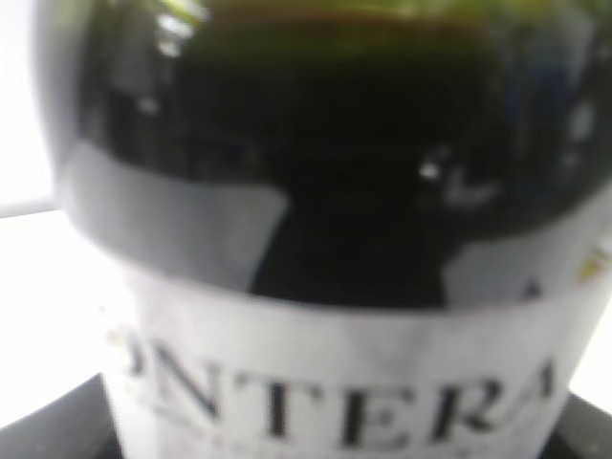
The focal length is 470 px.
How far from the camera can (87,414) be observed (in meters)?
0.072

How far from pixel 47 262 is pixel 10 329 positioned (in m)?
0.049

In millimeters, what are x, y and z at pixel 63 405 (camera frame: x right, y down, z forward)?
(-39, 30, 75)

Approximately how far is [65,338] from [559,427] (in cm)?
20.6

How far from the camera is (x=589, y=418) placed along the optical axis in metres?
0.072

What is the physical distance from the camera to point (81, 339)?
0.698ft

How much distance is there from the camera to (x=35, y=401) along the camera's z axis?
184mm

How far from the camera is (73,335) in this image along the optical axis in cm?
21.4

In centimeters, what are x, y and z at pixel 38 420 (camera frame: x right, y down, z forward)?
(-4.0, 3.1, 7.1)

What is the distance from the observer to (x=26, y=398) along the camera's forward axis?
7.30 inches

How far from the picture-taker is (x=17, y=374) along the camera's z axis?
195 mm

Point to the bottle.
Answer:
(325, 192)

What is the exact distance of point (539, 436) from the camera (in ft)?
0.216
